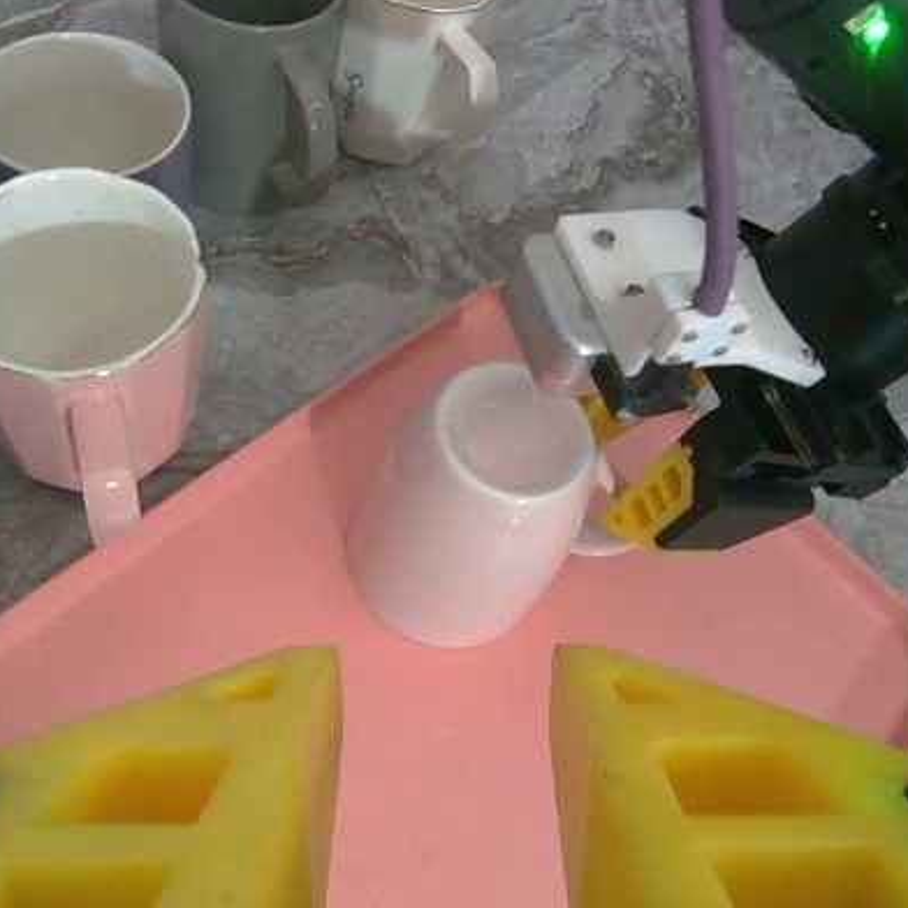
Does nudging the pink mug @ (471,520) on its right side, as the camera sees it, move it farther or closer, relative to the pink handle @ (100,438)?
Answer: Closer.
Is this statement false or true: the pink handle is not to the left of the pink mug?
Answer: False.
